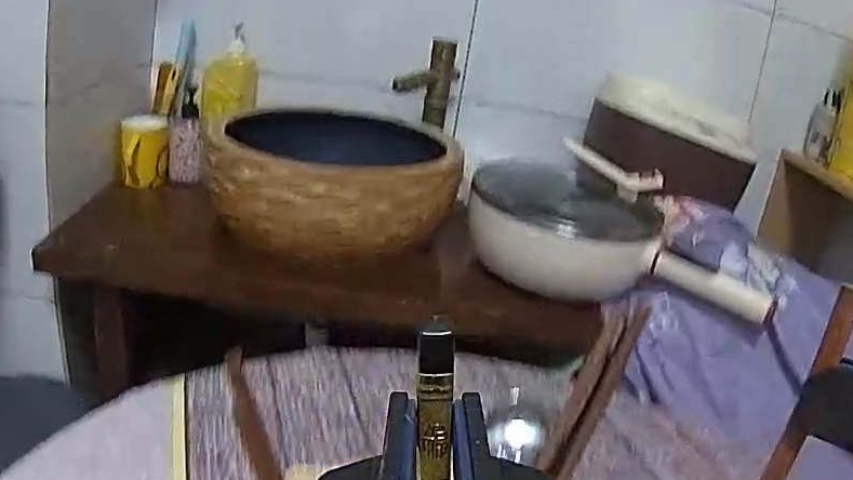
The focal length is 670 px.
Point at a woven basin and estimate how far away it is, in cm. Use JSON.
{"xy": [307, 184], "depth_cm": 81.5}
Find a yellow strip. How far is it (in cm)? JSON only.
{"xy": [181, 399], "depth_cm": 56.9}
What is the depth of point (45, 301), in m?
0.903
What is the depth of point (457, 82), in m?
1.206
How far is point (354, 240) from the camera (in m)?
0.864
